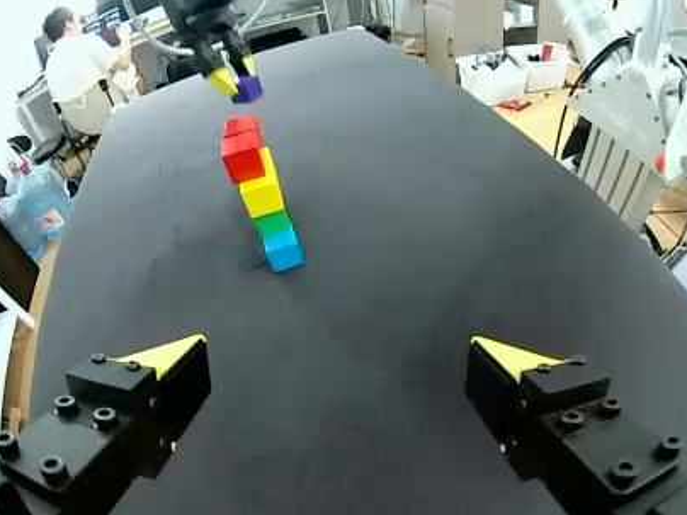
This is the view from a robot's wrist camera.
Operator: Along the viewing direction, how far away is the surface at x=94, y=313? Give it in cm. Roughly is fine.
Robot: 33 centimetres.
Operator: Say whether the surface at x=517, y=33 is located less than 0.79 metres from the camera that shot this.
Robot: No.
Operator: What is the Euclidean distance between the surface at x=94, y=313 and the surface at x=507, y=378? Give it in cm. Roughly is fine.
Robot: 41 centimetres.
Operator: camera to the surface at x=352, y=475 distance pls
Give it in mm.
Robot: 223 millimetres.
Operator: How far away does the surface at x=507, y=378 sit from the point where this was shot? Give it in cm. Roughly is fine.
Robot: 9 centimetres.
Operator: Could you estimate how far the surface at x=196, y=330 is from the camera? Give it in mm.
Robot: 310 millimetres.
